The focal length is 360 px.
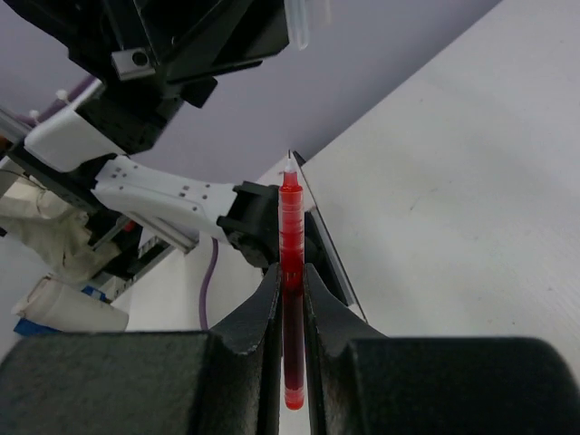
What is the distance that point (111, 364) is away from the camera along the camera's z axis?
0.108 feet

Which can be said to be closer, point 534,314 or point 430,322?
point 534,314

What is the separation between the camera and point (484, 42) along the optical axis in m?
0.548

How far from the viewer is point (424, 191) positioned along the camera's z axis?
0.456 metres

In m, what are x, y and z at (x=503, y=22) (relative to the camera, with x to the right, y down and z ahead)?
(0.320, -0.312, 0.547)

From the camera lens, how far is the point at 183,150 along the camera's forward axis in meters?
0.670

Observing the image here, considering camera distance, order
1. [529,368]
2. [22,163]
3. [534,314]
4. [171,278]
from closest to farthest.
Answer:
1. [529,368]
2. [534,314]
3. [22,163]
4. [171,278]

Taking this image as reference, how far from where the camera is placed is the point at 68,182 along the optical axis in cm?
44.3

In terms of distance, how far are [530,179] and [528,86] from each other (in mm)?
152

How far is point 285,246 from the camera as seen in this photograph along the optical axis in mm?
139

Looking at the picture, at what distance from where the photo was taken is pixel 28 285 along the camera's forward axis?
2.230 metres

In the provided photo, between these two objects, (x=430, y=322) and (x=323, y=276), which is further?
(x=323, y=276)

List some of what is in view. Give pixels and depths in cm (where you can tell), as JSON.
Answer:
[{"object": "clear pen cap", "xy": [298, 22]}, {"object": "thin red pen", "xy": [290, 263], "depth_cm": 13.9}]

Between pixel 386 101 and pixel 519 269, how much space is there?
1.305 feet

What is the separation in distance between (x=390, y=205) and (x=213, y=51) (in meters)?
0.385

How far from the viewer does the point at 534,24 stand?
0.501 meters

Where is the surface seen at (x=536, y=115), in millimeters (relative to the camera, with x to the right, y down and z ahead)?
(280, -126, 412)

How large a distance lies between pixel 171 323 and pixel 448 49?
684 millimetres
